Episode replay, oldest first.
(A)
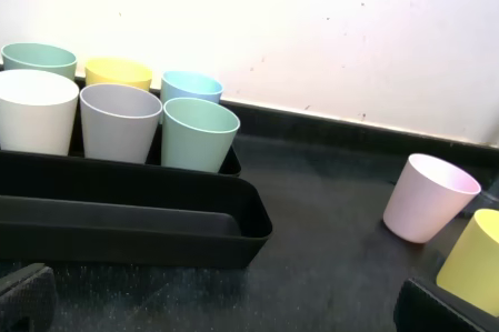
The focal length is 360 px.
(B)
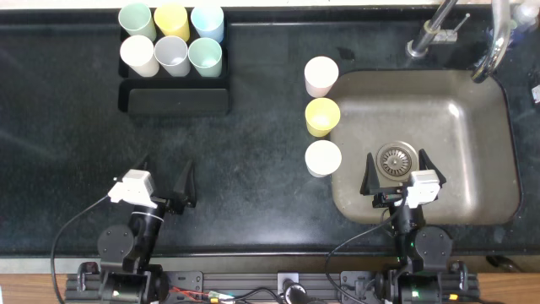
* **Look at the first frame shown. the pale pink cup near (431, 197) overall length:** 10.0 centimetres.
